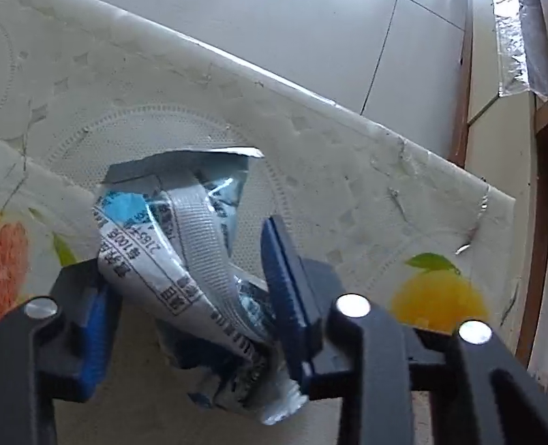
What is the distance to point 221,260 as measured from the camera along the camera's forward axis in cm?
10.3

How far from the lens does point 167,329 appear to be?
0.335ft

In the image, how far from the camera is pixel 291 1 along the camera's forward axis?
0.804 metres

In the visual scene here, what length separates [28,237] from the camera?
12.1 cm

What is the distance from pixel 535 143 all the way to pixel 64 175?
0.548 m

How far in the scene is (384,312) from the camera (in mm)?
85

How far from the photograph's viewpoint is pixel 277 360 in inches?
4.07

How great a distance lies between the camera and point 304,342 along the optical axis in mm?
82

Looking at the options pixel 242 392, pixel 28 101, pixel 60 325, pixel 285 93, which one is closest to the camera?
pixel 60 325

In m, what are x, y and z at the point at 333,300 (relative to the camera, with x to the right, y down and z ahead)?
(0.013, 0.017, 0.092)

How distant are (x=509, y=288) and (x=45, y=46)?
0.226 meters

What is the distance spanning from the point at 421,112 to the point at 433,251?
71.0 centimetres

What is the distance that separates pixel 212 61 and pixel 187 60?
0.010 meters

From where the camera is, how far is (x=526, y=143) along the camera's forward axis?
0.483 m

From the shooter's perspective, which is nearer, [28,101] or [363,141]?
[28,101]

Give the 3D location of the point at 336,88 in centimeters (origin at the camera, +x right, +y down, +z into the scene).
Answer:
(12.1, -24.3, 75.2)

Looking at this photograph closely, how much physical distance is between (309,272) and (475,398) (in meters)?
0.050

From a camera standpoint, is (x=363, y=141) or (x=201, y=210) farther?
(x=363, y=141)

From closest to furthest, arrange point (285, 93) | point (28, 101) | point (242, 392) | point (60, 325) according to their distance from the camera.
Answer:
point (60, 325)
point (242, 392)
point (28, 101)
point (285, 93)

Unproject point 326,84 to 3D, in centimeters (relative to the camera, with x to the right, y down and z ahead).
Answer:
(10.2, -25.0, 74.8)

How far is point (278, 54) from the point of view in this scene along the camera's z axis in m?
0.743

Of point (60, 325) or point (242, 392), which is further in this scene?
point (242, 392)

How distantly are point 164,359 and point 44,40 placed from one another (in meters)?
0.136
